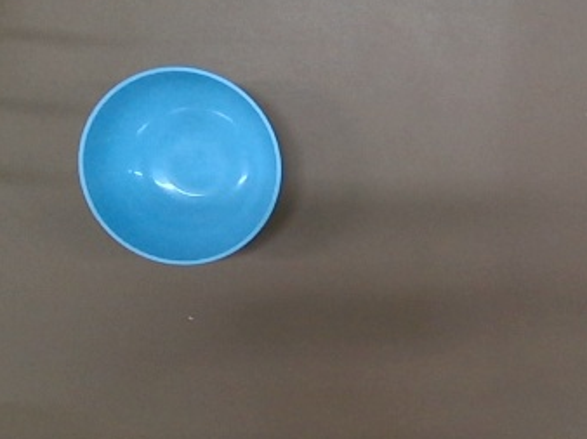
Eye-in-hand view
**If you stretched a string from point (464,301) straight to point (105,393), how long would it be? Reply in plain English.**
The distance is about 293 millimeters.

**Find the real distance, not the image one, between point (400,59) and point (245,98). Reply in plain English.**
Roughly 119 millimeters.

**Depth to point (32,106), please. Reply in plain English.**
Estimated at 522 millimeters.

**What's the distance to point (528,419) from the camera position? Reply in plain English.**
535 millimeters, roughly.

